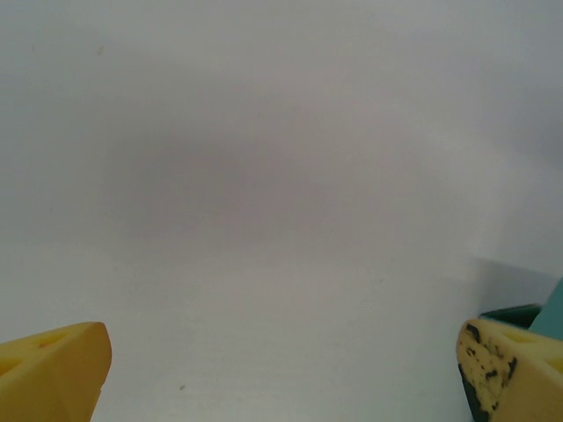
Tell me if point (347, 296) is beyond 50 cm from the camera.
no
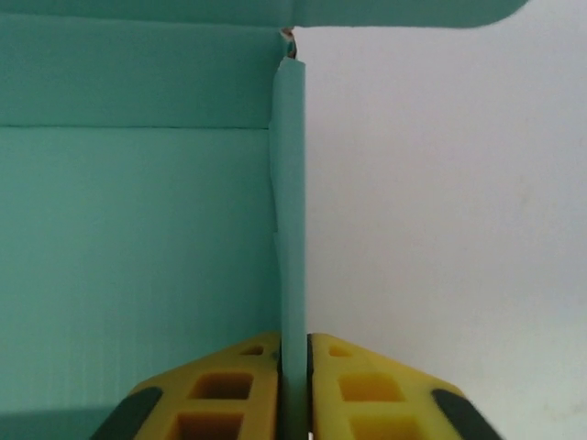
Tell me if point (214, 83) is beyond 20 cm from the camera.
no
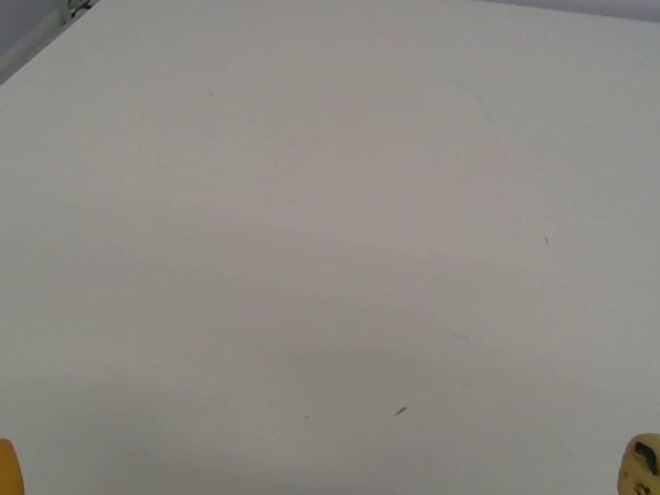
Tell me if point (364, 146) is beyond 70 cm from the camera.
no
